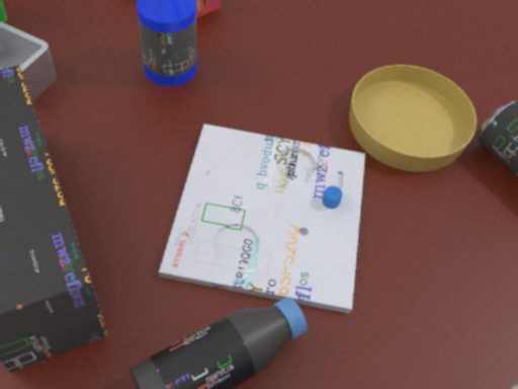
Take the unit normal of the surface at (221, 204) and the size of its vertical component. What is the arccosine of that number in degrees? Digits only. 0
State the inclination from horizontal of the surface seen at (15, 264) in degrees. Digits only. 0
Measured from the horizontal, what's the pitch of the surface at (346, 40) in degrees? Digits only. 0
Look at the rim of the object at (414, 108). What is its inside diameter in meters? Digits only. 0.12
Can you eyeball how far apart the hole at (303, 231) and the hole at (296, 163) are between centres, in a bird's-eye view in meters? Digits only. 0.08
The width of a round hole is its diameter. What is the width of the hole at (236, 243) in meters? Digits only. 0.04
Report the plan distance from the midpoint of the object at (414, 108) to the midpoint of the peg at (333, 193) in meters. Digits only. 0.14
